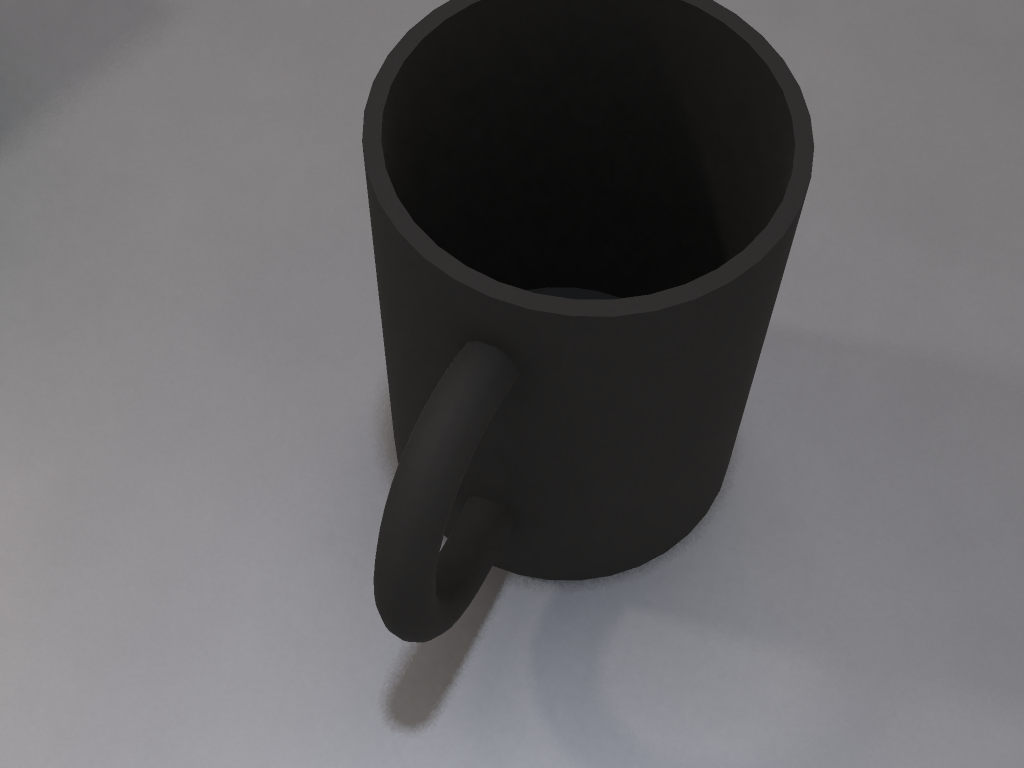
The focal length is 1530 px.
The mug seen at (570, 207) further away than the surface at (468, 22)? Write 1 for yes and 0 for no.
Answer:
1
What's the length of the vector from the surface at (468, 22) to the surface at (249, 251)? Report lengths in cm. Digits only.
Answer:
11
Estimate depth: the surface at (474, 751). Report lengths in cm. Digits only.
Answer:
29
